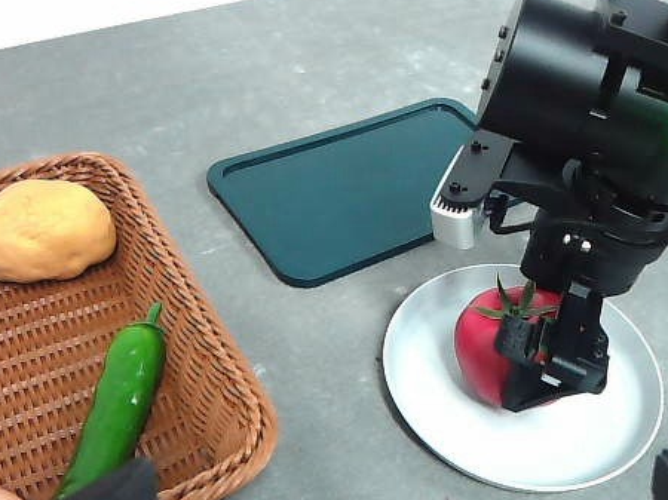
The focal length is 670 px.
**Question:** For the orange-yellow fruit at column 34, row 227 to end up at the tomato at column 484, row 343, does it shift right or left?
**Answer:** Right

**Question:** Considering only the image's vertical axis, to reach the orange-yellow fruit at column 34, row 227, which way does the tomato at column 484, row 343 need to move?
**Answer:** Up

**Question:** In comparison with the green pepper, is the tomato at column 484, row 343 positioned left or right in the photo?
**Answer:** Right

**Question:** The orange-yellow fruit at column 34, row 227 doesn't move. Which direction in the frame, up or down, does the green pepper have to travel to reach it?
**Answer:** Up

